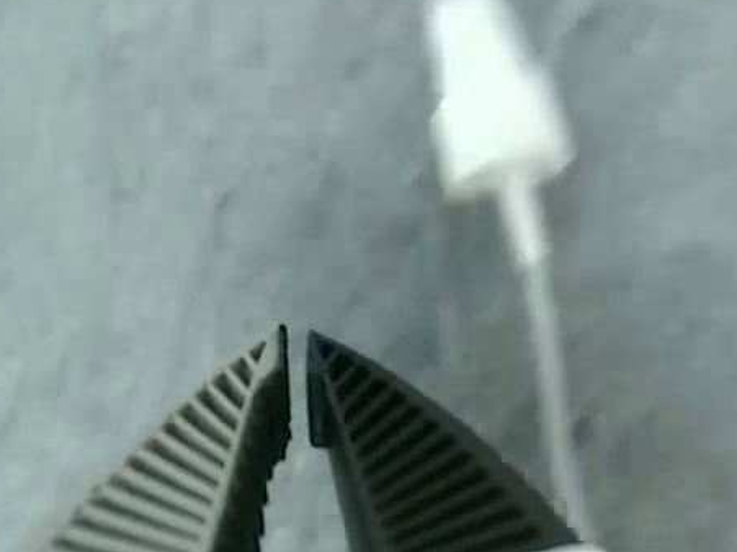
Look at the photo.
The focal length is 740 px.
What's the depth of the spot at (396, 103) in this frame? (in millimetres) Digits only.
149
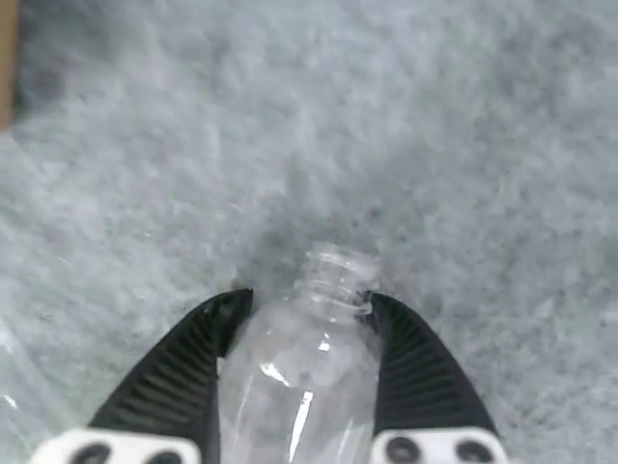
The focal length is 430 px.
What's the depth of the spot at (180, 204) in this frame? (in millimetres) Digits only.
116
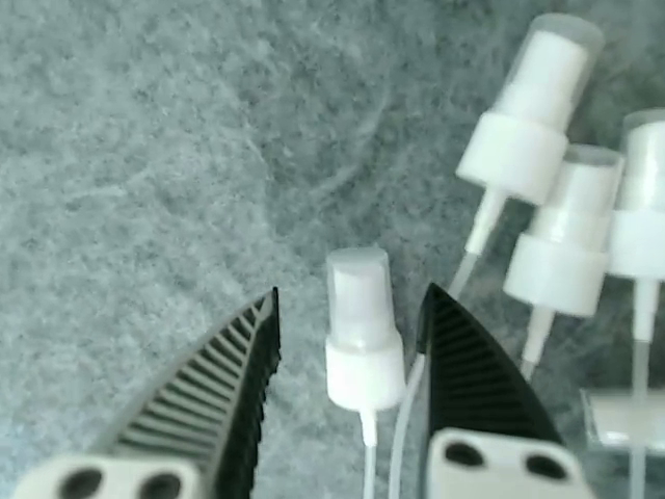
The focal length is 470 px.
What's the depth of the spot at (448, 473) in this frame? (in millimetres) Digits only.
72
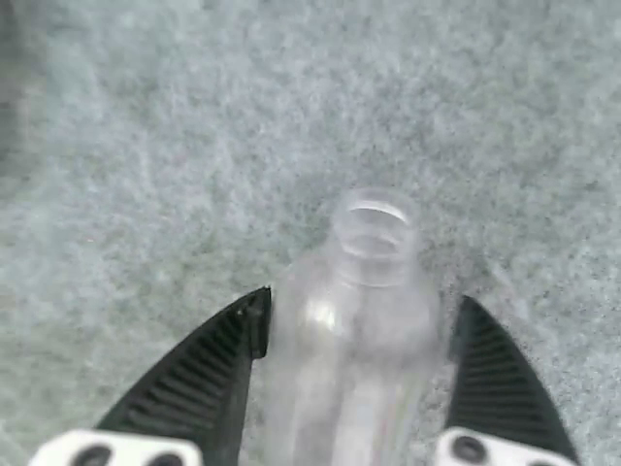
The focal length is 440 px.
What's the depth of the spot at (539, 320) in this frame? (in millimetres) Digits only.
167
